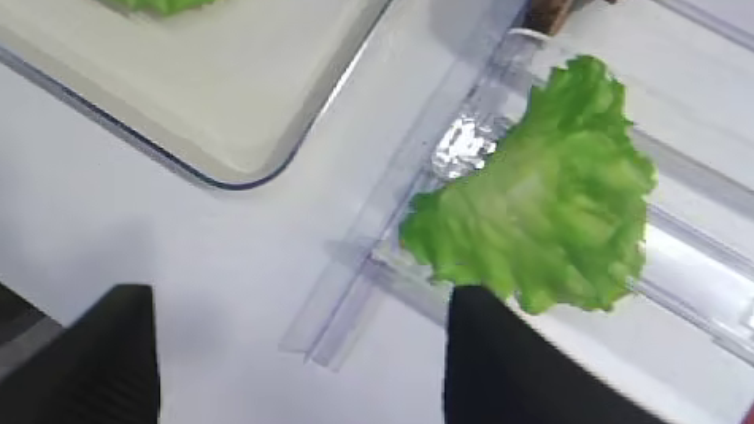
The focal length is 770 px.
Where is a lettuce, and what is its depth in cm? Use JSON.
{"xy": [542, 227], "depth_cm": 28.7}
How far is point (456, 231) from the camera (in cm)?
31.8
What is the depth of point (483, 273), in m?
0.327
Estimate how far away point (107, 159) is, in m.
0.380
